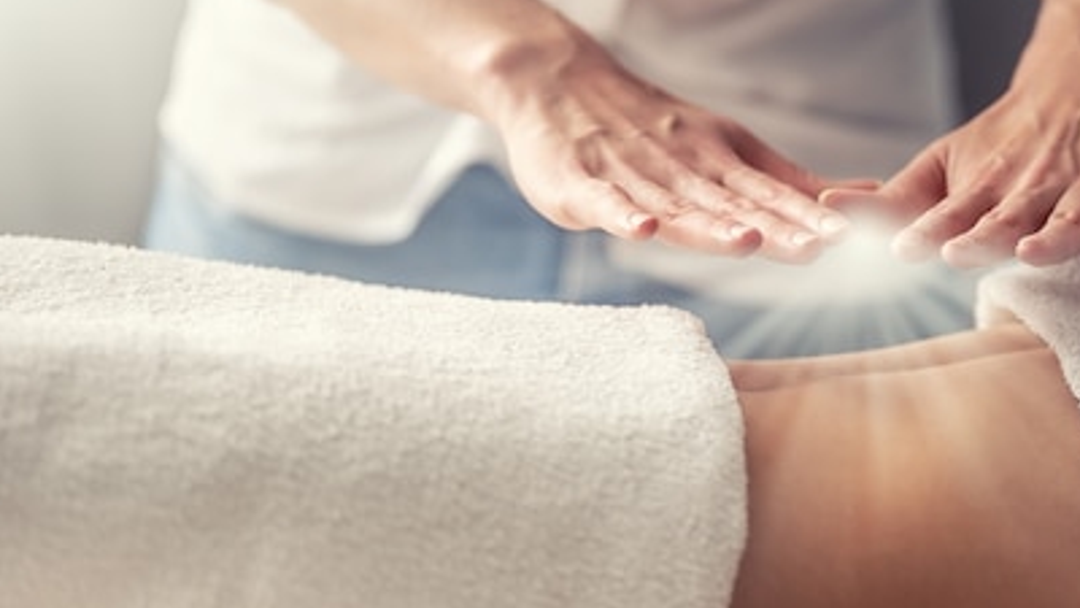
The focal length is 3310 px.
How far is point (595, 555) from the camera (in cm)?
126.2
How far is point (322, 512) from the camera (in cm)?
123.1
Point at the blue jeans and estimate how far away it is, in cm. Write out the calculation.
Location: (541, 268)
Edge pixels: (152, 212), (962, 325)
Apparent size = √((962 − 152)² + (325 − 212)²) = 818 px
Actual size ≈ 43.0 cm
Distance from the camera = focal length × actual size ÷ apparent size = 3310 × 43.0 ÷ 818 = 174.0 cm
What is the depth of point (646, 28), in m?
1.761
